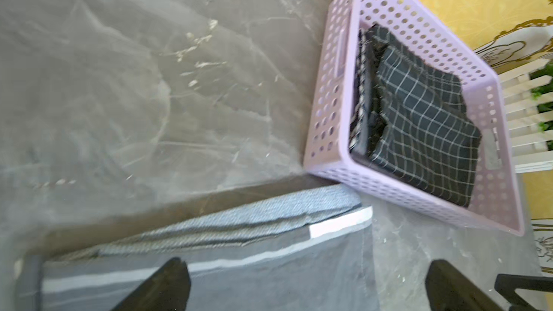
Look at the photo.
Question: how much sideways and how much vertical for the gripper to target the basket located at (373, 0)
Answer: Right by 9.7 cm; up by 8.1 cm

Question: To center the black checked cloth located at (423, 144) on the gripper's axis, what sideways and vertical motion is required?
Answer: Right by 16.0 cm; down by 8.0 cm

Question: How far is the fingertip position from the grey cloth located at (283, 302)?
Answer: 14.8 cm

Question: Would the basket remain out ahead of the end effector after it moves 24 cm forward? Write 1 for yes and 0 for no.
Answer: 1

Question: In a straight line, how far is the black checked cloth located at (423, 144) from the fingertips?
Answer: 29.3 cm

